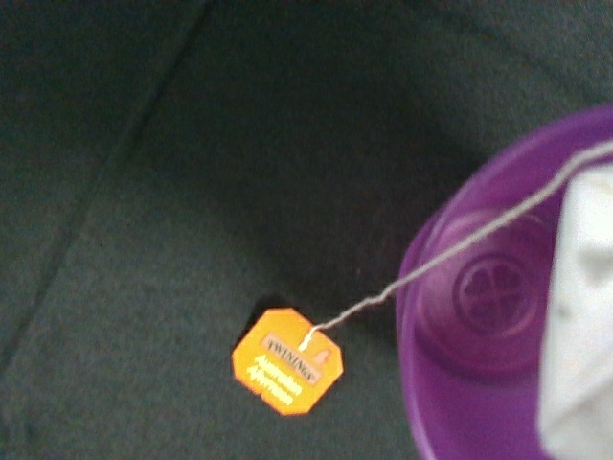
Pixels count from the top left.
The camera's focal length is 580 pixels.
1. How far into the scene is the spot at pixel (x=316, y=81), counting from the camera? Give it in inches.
7.0 in
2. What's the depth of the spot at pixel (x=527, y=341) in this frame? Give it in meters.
0.174 m
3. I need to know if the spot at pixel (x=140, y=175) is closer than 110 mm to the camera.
No
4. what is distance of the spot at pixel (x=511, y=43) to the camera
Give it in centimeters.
17.5 cm
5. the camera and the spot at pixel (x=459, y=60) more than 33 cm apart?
No
